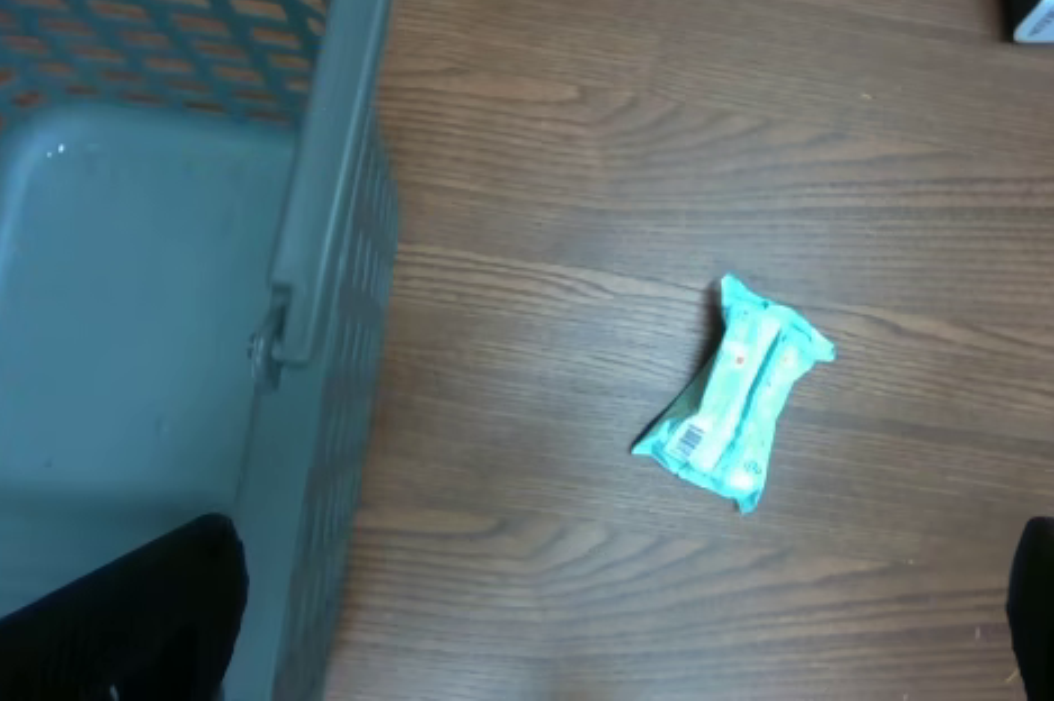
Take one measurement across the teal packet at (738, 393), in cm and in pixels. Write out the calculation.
Actual span ≈ 12.3 cm
Opposite edges: (691, 482), (785, 305)
Span in pixels = sqrt((785 - 691)^2 + (482 - 305)^2) = 200 px
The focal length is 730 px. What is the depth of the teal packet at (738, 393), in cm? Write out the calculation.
Depth = focal length * actual span / span in pixels = 730 * 12.3 / 200 = 44.9 cm
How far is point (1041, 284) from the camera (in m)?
0.506
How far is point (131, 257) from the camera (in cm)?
44.4
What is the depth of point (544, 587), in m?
0.448
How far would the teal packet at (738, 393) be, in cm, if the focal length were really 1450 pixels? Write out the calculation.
Depth = focal length * actual span / span in pixels = 1450 * 12.3 / 200 = 89.2 cm
